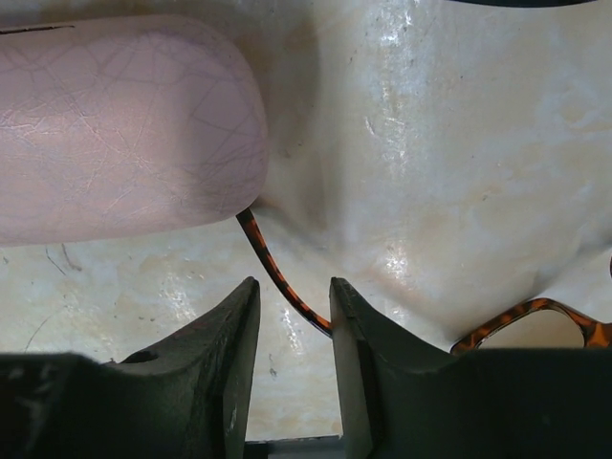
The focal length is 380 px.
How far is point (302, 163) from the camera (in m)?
0.138
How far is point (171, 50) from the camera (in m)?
0.086
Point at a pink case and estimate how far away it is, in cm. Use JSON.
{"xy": [132, 120], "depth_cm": 9.0}
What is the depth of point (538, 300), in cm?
17.9
